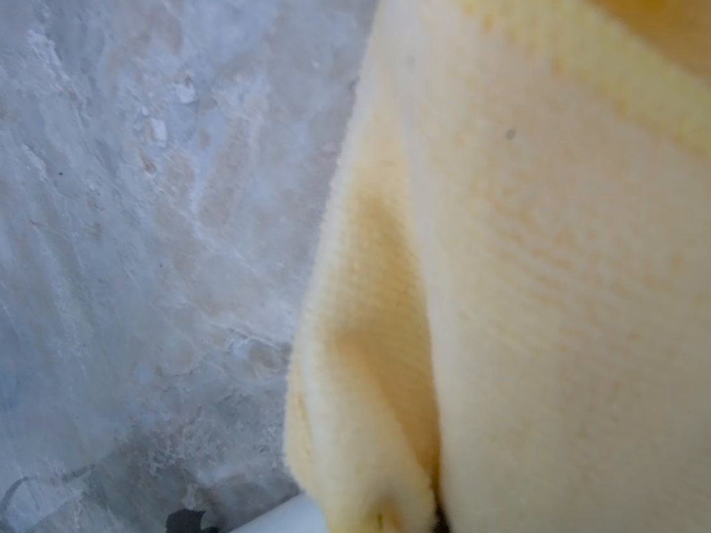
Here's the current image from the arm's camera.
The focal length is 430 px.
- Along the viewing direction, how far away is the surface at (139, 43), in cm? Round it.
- Roughly 13 centimetres.
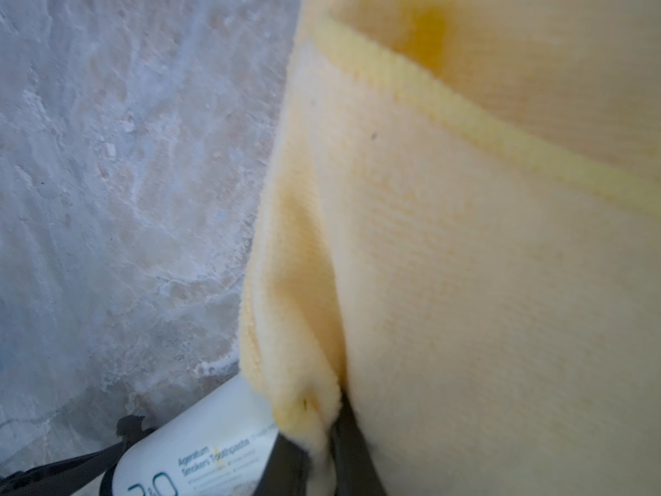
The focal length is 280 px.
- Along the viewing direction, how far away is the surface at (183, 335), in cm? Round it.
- Roughly 14 centimetres.
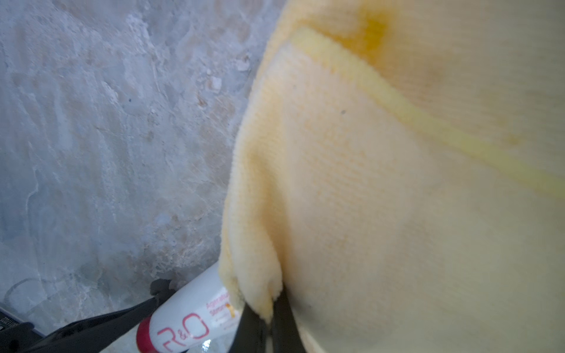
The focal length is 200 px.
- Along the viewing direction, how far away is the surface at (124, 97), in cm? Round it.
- Roughly 12 centimetres.
